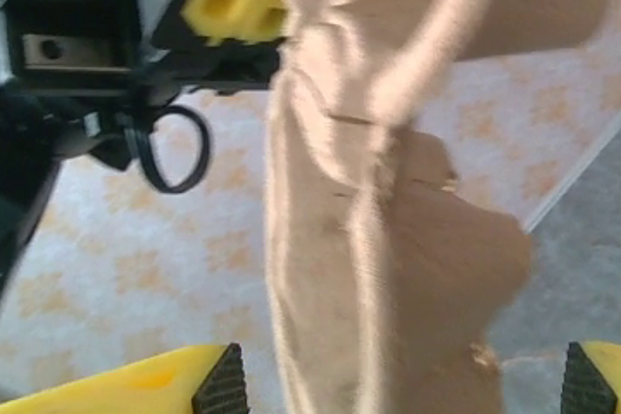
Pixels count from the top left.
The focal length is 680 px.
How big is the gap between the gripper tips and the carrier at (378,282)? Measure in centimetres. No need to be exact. 3 cm
